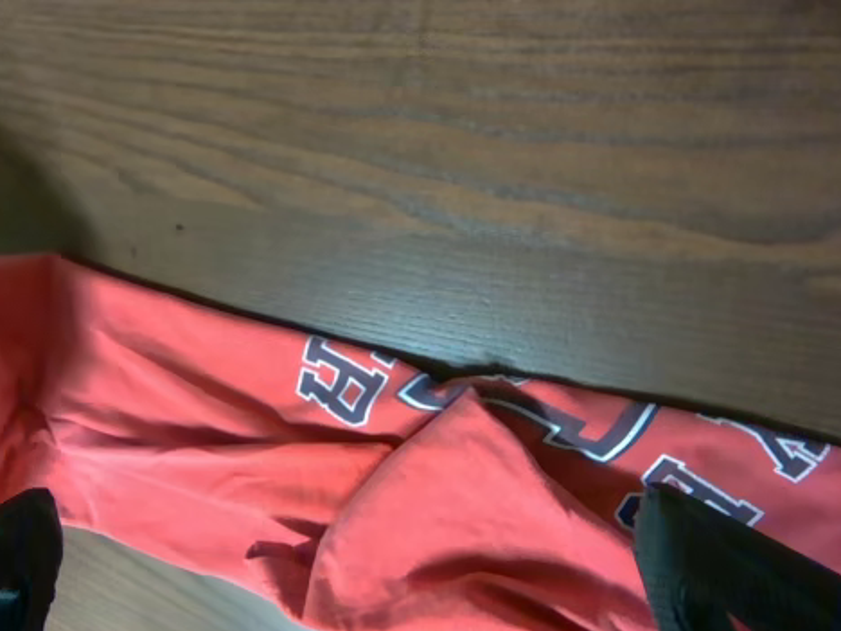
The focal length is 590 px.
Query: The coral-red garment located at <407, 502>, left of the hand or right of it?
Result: Right.
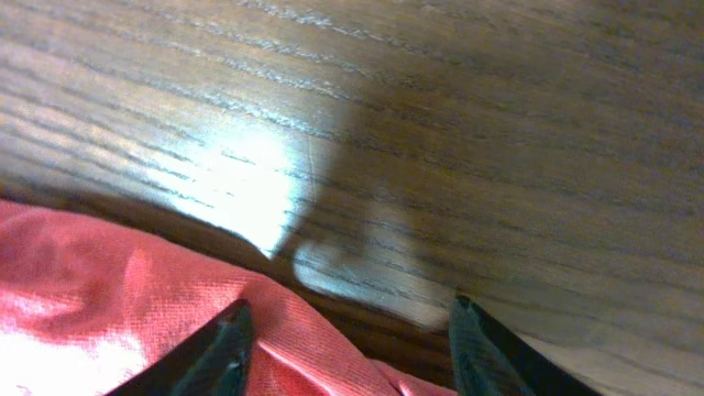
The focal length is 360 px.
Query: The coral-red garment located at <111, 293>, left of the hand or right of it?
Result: Left.
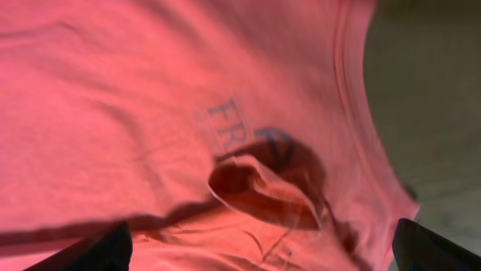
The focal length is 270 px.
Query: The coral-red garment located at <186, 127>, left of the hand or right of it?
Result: Left.
